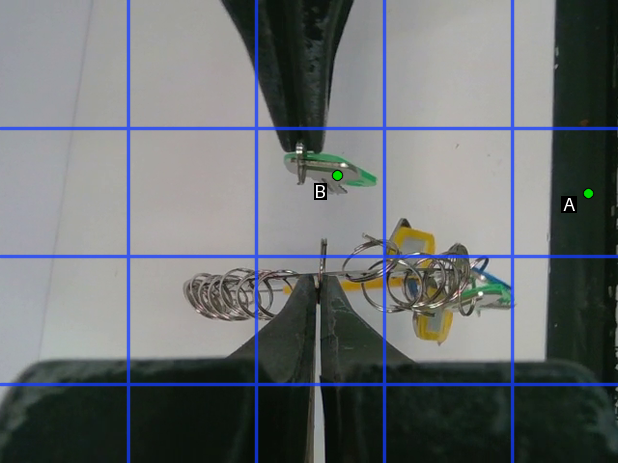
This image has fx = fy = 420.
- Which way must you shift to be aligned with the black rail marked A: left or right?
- right
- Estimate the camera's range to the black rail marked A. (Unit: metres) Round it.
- ~0.29m
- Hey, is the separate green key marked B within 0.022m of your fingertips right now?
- no
